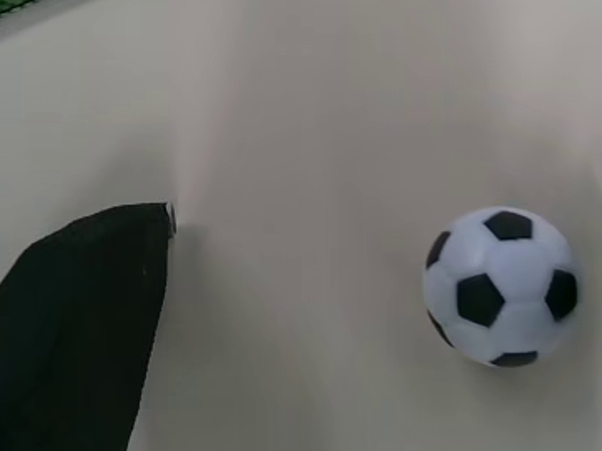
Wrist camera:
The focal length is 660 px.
Edge to edge, the soccer ball seen at (501, 268) spans 23 mm.
